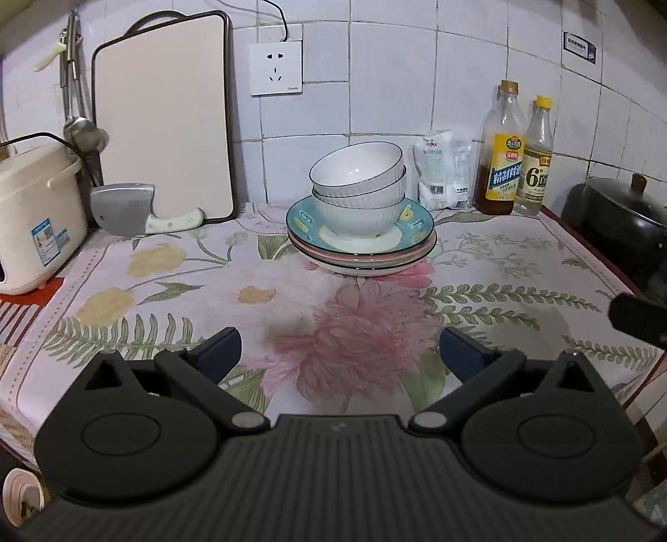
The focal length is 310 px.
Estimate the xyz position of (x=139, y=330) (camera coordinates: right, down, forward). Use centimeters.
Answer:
(-22.0, 8.2, 29.4)

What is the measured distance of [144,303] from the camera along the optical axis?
0.334m

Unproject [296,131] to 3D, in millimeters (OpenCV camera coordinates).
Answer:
(-65, -217, 503)

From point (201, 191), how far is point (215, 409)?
1.598ft

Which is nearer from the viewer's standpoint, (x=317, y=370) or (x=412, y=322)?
(x=317, y=370)

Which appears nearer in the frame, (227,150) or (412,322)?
(412,322)

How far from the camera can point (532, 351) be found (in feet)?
0.874

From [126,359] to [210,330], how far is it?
3.96 inches

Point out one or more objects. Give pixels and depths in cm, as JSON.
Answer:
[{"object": "flowered counter cloth", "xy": [292, 317], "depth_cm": 32.4}, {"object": "white packet", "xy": [444, 175], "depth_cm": 51.3}]

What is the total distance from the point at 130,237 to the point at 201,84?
0.957 ft

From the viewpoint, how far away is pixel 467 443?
0.050 metres

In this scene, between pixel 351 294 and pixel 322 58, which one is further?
pixel 322 58

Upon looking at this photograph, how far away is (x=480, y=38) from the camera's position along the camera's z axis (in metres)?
0.415

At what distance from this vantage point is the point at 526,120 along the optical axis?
49.7cm

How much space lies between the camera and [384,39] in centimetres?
42.1

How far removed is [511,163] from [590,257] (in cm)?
23.0

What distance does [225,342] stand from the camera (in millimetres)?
128

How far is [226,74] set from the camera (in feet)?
1.346
